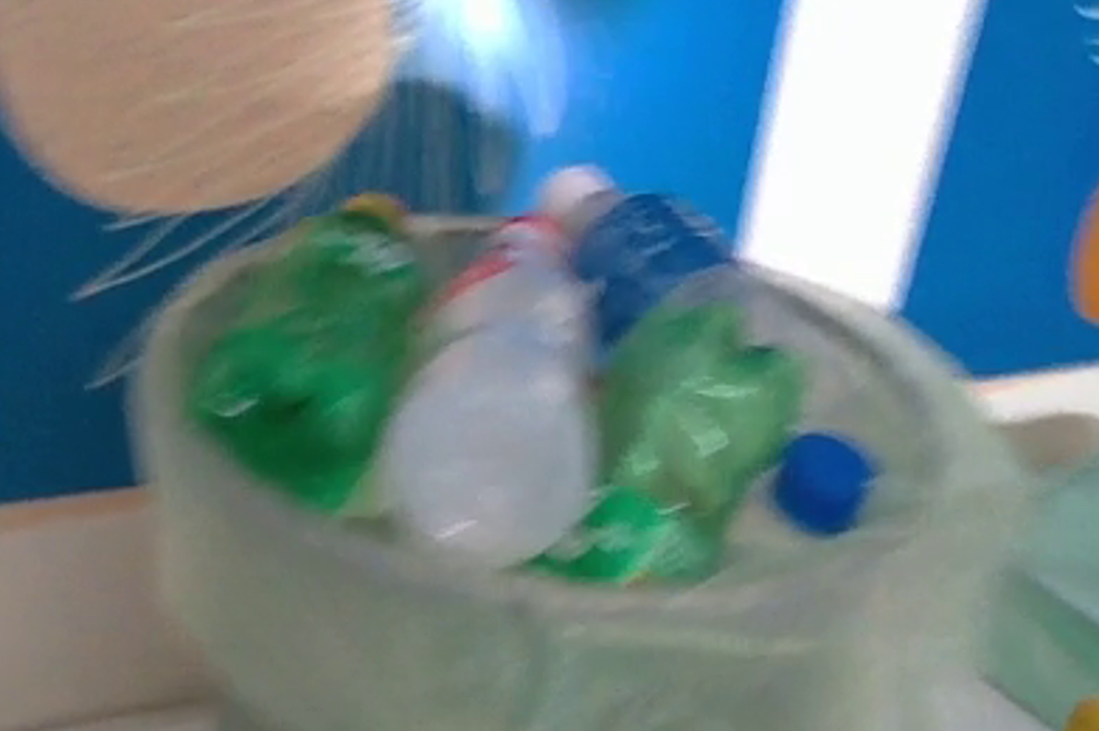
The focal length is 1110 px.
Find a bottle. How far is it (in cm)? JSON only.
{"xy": [487, 465], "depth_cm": 28.6}
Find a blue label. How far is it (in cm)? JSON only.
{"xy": [650, 240], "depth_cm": 42.0}
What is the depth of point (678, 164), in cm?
59.0
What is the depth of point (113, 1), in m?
0.452
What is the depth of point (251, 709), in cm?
33.9
